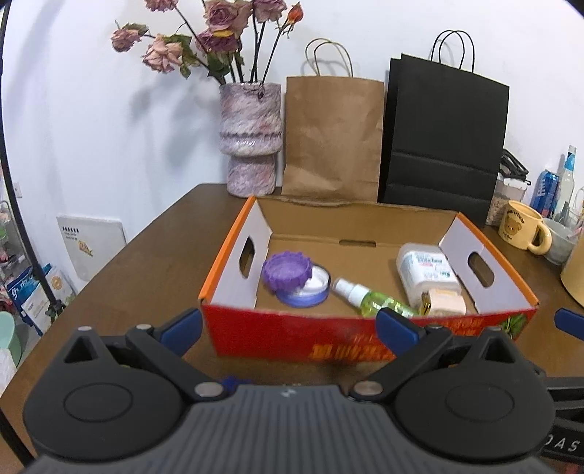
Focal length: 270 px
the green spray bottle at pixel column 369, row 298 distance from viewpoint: 27.8 cm
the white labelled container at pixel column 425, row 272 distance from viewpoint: 29.1 cm
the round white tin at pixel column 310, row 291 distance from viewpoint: 30.0 cm
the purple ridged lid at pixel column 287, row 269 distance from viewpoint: 29.8 cm
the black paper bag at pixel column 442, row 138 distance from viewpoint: 45.5 cm
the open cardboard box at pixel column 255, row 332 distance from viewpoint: 21.1 cm
